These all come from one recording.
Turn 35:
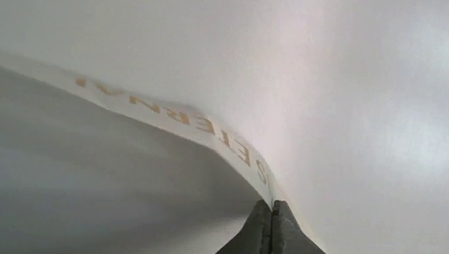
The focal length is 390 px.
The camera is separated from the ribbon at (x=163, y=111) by 5.0 inches.
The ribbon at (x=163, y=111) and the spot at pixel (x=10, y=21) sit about 1.8 inches from each other.
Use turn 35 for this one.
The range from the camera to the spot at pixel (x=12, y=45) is 4.5 inches.
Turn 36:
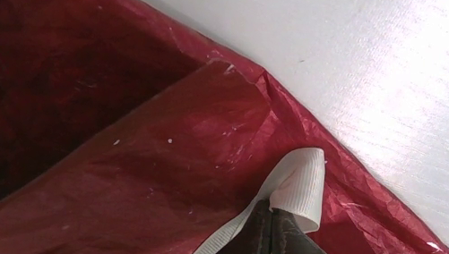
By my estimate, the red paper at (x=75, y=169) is 5.3 inches from the camera.
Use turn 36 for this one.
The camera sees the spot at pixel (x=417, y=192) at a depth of 5.6 inches.
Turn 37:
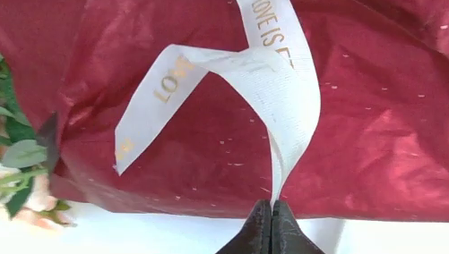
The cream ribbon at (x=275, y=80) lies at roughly 6.0 inches from the camera.
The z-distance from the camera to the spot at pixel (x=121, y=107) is 10.6 inches.
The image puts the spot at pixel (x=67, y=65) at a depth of 10.5 inches.
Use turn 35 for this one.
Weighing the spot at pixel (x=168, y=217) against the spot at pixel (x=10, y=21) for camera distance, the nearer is the spot at pixel (x=10, y=21).
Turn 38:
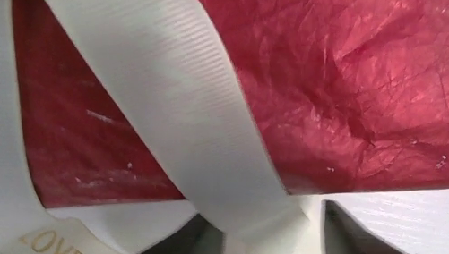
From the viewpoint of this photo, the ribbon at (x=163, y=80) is 3.4 inches away.
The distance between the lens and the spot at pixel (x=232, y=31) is 3.6 inches.
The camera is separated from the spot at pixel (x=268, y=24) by 3.6 inches.
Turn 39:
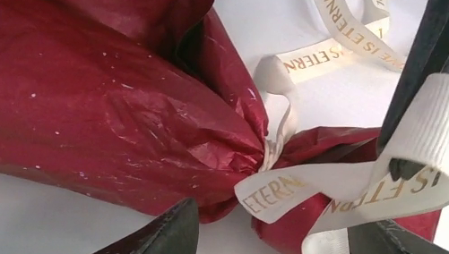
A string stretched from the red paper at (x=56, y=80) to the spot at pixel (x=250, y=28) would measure 6.7 inches.
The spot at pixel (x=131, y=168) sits 6.8 inches from the camera.
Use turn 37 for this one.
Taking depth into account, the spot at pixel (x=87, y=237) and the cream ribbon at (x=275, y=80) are 13.6 inches apart.
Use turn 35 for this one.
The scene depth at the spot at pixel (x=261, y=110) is 5.5 inches.
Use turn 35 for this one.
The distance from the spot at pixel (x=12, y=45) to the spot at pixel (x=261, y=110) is 3.0 inches.
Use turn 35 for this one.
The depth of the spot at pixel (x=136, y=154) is 5.1 inches.
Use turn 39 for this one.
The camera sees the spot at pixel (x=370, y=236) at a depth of 4.2 inches.
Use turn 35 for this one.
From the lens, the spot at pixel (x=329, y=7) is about 5.5 inches away.
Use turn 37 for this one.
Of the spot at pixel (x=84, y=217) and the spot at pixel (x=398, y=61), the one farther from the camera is the spot at pixel (x=84, y=217).
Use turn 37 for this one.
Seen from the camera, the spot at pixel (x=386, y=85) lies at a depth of 8.2 inches.
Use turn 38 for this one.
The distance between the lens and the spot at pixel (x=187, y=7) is 3.3 inches.
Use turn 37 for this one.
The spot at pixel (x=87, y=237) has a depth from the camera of 16.7 inches.
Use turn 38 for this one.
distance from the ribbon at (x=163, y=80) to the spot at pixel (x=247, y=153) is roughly 1.1 inches
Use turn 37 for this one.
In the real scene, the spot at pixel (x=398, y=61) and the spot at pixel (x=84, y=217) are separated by 13.5 inches, point to point.
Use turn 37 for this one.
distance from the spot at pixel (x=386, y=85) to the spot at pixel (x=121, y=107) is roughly 6.7 inches
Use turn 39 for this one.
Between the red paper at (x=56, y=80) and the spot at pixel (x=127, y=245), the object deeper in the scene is the red paper at (x=56, y=80).
